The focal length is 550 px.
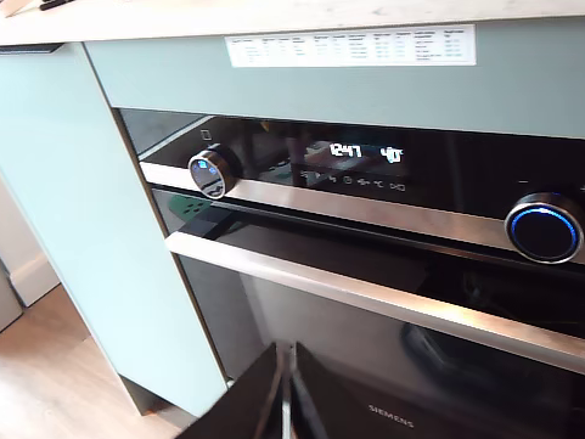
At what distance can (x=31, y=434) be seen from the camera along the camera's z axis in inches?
54.03

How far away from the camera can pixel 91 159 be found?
77.1 cm

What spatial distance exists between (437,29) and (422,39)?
0.01 metres

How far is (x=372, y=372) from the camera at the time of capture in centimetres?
66.8

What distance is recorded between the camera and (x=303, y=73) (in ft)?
1.60

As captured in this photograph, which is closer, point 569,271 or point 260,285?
point 569,271

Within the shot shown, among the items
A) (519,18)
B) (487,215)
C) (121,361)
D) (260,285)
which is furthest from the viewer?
(121,361)

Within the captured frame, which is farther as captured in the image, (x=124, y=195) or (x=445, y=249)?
(x=124, y=195)

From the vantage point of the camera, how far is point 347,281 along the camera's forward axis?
599 mm

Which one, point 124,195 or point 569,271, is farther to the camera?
point 124,195

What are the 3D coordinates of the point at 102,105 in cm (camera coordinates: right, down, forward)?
(-23.3, -14.0, 68.0)

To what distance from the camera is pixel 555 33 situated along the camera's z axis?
36.4 centimetres

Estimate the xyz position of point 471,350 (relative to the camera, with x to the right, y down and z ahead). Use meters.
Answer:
(0.175, 0.129, 0.545)

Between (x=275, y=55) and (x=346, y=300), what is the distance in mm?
266

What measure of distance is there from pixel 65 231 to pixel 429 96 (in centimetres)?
74.0

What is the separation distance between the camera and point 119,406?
1.39 metres

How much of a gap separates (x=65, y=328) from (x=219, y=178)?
4.275ft

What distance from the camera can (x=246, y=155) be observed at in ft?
2.04

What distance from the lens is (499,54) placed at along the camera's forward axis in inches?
15.36

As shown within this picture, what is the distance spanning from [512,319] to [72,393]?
129.7 cm

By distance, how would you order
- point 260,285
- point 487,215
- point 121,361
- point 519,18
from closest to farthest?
1. point 519,18
2. point 487,215
3. point 260,285
4. point 121,361

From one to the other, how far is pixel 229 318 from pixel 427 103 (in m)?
0.48

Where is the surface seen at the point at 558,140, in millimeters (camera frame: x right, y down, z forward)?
(194, -58, 416)
